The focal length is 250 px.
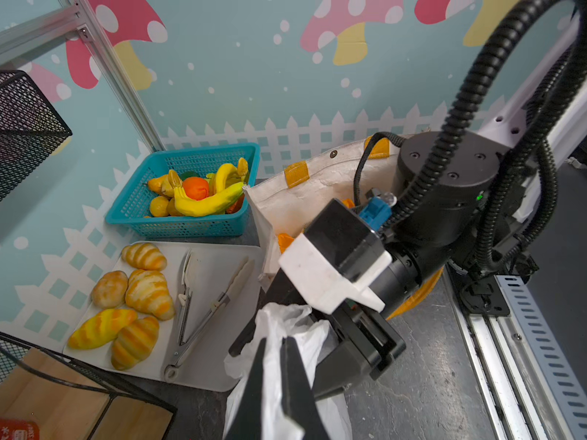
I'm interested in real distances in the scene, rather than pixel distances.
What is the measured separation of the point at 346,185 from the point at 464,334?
11.93 inches

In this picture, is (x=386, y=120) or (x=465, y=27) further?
(x=386, y=120)

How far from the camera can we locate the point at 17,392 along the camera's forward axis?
28.3cm

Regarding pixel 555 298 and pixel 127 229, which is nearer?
pixel 555 298

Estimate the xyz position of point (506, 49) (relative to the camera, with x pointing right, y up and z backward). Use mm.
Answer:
(81, 61, -98)

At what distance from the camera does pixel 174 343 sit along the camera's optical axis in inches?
18.22

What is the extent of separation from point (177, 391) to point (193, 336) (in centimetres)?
8.5

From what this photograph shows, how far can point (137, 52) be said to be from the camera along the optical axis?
0.546 metres

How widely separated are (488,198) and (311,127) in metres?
0.546

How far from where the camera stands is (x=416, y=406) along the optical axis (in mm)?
382

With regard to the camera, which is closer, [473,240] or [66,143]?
[473,240]

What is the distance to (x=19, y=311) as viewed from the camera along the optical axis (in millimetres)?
404

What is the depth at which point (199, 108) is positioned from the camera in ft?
2.082

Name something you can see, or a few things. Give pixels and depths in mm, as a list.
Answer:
- teal plastic basket (183, 224): 562 mm

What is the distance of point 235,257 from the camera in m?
0.567

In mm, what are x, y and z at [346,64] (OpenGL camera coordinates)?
(115, 320, -541)

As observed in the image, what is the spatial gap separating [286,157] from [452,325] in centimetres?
53.4

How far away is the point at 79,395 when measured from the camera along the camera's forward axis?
27.7 centimetres
